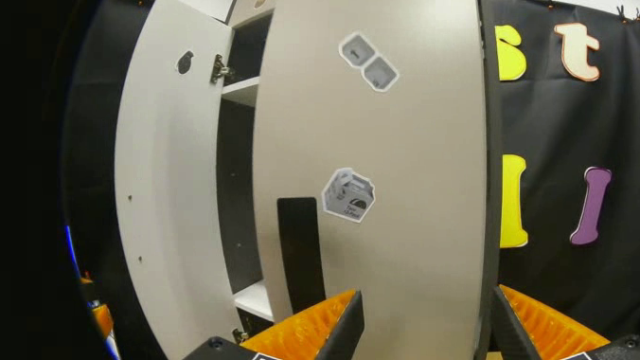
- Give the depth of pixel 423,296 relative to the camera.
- Pixel 423,296 appears at a camera distance of 29.2 centimetres.
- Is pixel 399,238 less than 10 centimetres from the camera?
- no
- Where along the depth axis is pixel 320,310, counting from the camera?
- In this image, the depth of pixel 320,310 is roughly 12.9 centimetres.
